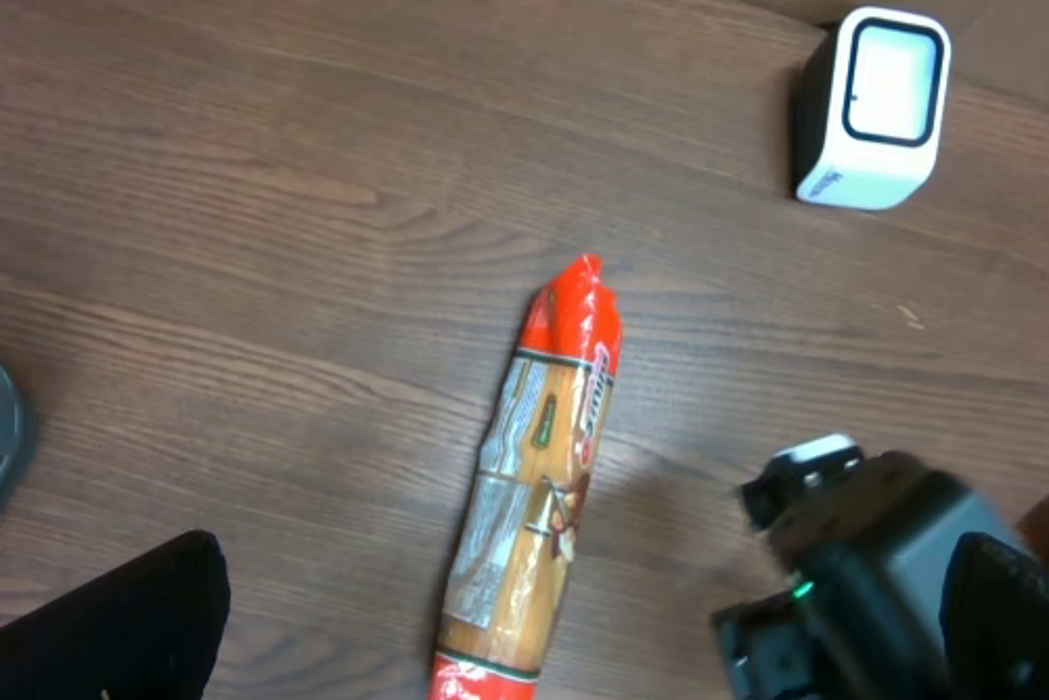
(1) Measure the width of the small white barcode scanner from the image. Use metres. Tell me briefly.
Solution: Something like 0.105 meters.
